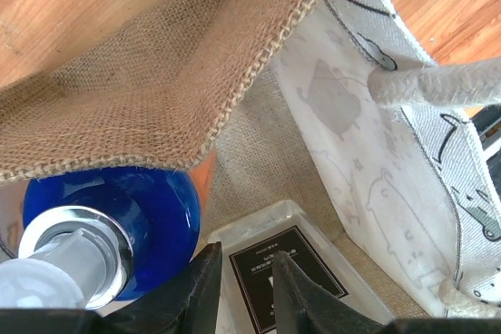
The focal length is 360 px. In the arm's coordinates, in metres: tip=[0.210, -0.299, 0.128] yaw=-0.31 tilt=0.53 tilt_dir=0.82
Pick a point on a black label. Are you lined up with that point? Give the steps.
Black label: at (252, 262)
Spot straight below the gripper: (209, 174)
Gap right in the image ≈ 0.020 m
Gap up in the image ≈ -0.044 m
Image right, in the arm's axes = (cos(yaw), sin(yaw)) = (cos(-0.31), sin(-0.31)) = (0.952, -0.305)
Image up, in the arm's axes = (-sin(yaw), cos(yaw)) = (0.305, 0.952)
Move = gap right * image right + gap up * image up = 0.020 * (0.952, -0.305) + (-0.044) * (0.305, 0.952) = (0.006, -0.048) m
New position = tip + move = (0.210, -0.299) + (0.006, -0.048) = (0.216, -0.347) m
Distance to move = sqrt(0.006^2 + (-0.048)^2) = 0.048 m
Lined up (within 0.02 m)? 0.048 >= 0.02, so no
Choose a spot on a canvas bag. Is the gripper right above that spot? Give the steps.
Canvas bag: at (397, 155)
Spot straight below the gripper: (209, 174)
Gap right in the image ≈ 0.072 m
Gap up in the image ≈ 0.037 m
Image right, in the arm's axes = (cos(yaw), sin(yaw)) = (cos(-0.31), sin(-0.31)) = (0.952, -0.305)
Image up, in the arm's axes = (-sin(yaw), cos(yaw)) = (0.305, 0.952)
Move = gap right * image right + gap up * image up = 0.072 * (0.952, -0.305) + 0.037 * (0.305, 0.952) = (0.080, 0.013) m
New position = tip + move = (0.210, -0.299) + (0.080, 0.013) = (0.290, -0.286) m
Distance to move = sqrt(0.080^2 + 0.013^2) = 0.081 m
Lined up (within 0.02 m)? 0.081 >= 0.02, so no
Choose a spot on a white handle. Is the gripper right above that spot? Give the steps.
White handle: at (500, 79)
Spot straight below the gripper: (209, 174)
Gap right in the image ≈ 0.038 m
Gap up in the image ≈ 0.072 m
Image right, in the arm's axes = (cos(yaw), sin(yaw)) = (cos(-0.31), sin(-0.31)) = (0.952, -0.305)
Image up, in the arm's axes = (-sin(yaw), cos(yaw)) = (0.305, 0.952)
Move = gap right * image right + gap up * image up = 0.038 * (0.952, -0.305) + 0.072 * (0.305, 0.952) = (0.058, 0.057) m
New position = tip + move = (0.210, -0.299) + (0.058, 0.057) = (0.268, -0.242) m
Distance to move = sqrt(0.058^2 + 0.057^2) = 0.081 m
Lined up (within 0.02 m)? 0.081 >= 0.02, so no
